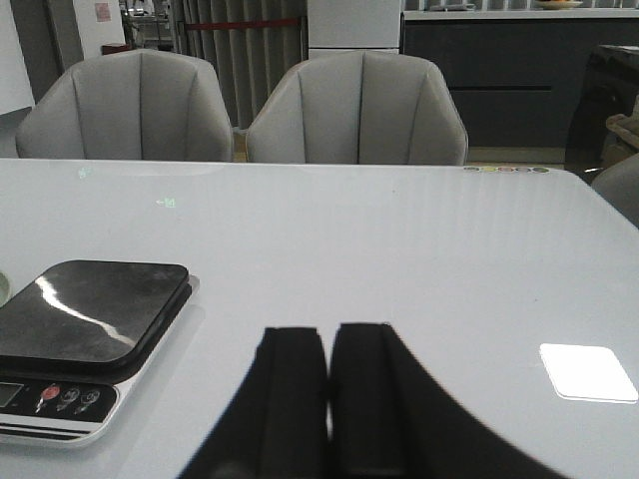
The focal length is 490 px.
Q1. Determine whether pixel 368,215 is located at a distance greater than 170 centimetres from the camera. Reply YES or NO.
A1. NO.

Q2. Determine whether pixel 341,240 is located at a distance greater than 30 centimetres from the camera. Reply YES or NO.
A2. YES.

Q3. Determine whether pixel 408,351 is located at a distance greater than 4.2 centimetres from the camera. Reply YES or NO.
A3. YES.

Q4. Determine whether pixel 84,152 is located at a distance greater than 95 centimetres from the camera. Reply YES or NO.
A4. YES.

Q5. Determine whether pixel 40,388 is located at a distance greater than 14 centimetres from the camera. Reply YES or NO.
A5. YES.

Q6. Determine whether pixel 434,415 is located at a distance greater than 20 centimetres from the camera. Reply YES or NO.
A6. NO.

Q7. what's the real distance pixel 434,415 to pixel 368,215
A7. About 60.4 centimetres.

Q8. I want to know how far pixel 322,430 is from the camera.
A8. About 7.6 centimetres.

